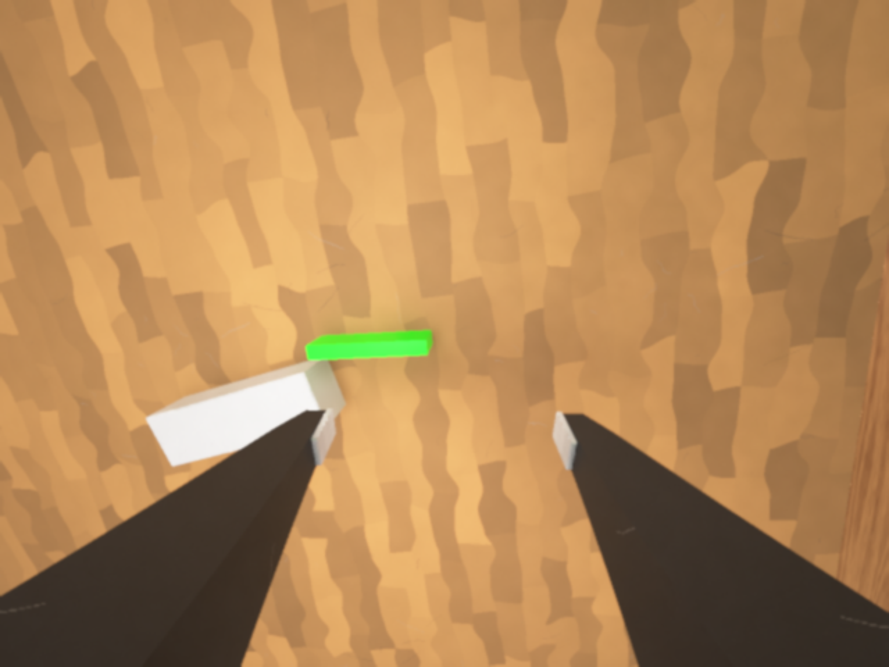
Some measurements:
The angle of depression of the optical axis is 74°.
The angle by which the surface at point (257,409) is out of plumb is 90°.
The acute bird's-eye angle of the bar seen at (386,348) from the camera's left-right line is 4°.
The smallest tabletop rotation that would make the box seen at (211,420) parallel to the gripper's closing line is 19°.
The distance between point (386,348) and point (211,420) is 10.9 centimetres.
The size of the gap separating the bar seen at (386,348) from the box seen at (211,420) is 0.4 centimetres.
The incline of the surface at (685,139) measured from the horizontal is 0°.
